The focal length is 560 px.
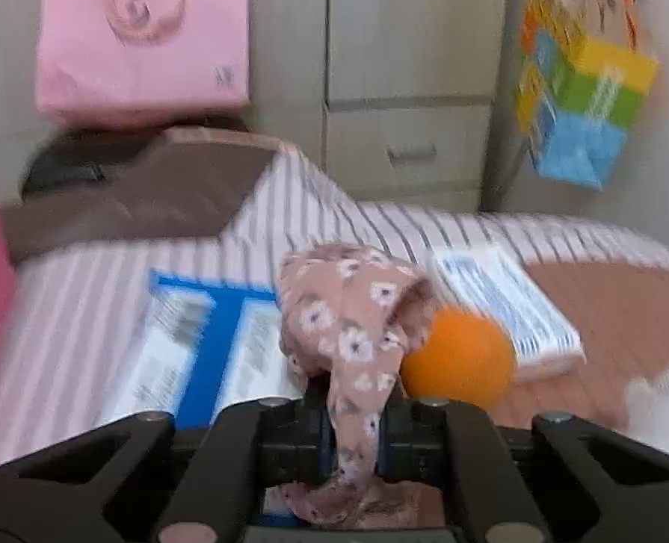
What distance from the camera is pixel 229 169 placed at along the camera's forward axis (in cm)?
43.6

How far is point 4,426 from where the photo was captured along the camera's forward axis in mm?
186

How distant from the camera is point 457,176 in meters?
1.132

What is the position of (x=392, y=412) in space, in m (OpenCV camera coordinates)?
(0.012, 0.029, 0.111)

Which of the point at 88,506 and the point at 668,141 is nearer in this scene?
the point at 88,506

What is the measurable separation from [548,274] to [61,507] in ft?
0.910

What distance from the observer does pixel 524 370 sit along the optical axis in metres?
0.214

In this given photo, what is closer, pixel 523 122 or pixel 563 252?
pixel 563 252

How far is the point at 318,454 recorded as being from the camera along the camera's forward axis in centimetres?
10.2

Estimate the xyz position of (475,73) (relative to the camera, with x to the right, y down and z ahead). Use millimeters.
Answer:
(272, -380, 1005)

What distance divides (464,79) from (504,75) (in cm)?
8.4

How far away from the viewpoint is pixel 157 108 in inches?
29.16

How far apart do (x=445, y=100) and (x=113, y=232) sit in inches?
32.13

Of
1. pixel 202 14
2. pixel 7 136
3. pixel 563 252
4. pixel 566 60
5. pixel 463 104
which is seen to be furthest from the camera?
pixel 463 104

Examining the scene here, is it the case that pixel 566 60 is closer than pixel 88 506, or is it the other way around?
pixel 88 506

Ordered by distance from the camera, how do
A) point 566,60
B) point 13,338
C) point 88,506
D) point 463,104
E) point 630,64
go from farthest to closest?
point 463,104
point 566,60
point 630,64
point 13,338
point 88,506

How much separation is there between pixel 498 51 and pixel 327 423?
3.408 feet

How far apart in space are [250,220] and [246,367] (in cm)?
20.8

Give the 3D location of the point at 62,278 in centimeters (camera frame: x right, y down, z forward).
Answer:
(-14.2, 0.5, 26.7)

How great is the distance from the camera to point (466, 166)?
3.690ft

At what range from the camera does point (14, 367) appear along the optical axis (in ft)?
0.695

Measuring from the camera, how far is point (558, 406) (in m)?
0.213

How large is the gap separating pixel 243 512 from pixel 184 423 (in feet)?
0.380
